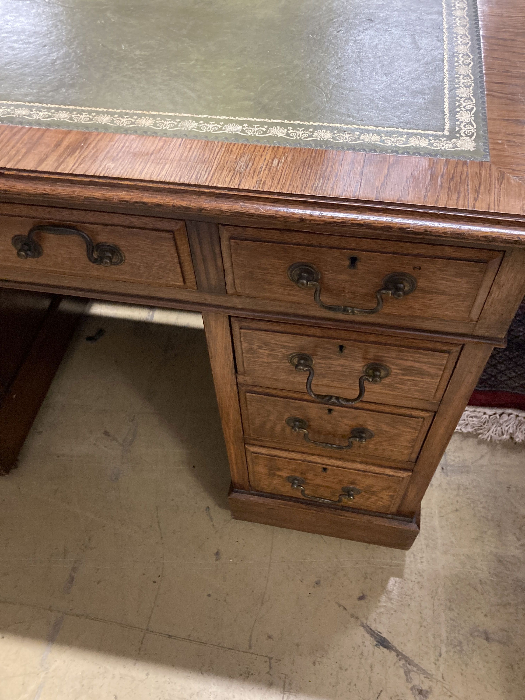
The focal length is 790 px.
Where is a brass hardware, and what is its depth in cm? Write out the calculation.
Pixel: (388, 288)
Edges: (292, 281), (411, 293)
Apparent size = √((411 - 292)² + (293 - 281)²) = 120 px
True size ≈ 13.8 cm
Distance = focal length × true size / apparent size = 790 × 13.8 / 120 = 90.8 cm
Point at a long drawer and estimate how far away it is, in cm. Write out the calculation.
Pixel: (359, 276)
Edges: (225, 262), (487, 291)
Apparent size = √((487 - 225)² + (291 - 262)²) = 264 px
True size ≈ 30.3 cm
Distance = focal length × true size / apparent size = 790 × 30.3 / 264 = 90.7 cm
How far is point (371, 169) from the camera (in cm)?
86.5
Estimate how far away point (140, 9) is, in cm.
111.4
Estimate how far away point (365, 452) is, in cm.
121.3
